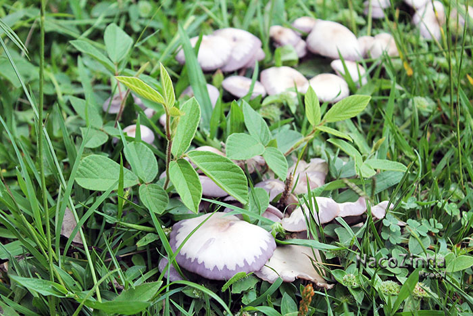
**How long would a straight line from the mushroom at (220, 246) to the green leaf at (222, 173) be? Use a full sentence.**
Measured in 3D, the distance from the mushroom at (220, 246) to the green leaf at (222, 173) is 62 mm.

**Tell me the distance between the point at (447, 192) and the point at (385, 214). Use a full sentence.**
The Euclidean distance from the point at (447, 192) to the point at (385, 214) measures 98 mm.

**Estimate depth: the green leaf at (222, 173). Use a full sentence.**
In this image, the depth of the green leaf at (222, 173) is roughly 489 mm.

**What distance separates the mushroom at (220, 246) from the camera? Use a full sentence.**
The z-distance from the camera to the mushroom at (220, 246) is 497 mm.

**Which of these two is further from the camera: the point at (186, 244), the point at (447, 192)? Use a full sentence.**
Of the point at (186, 244) and the point at (447, 192), the one farther from the camera is the point at (447, 192).

